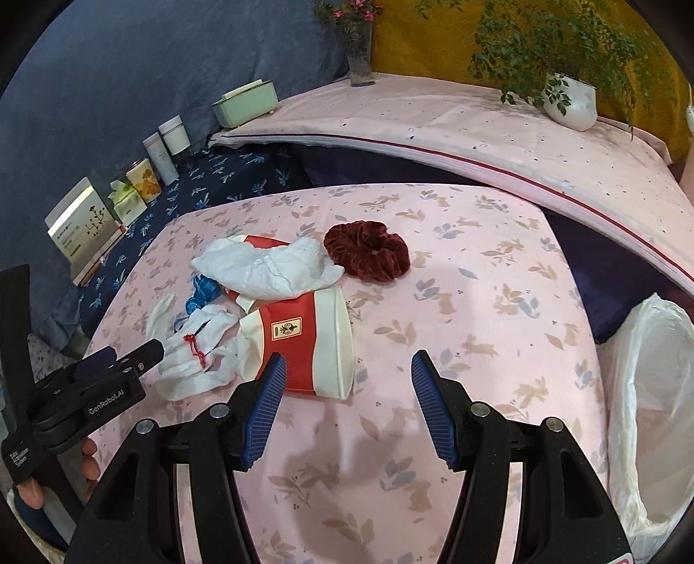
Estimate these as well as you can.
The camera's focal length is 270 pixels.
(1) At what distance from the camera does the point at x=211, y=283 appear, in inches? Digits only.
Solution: 9.8
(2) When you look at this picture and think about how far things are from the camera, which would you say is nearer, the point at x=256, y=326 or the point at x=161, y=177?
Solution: point at x=256, y=326
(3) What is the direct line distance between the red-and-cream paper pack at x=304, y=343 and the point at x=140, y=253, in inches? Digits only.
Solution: 20.5
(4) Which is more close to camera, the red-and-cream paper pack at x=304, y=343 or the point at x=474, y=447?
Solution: point at x=474, y=447
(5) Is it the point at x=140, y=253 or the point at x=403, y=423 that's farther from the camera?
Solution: point at x=140, y=253
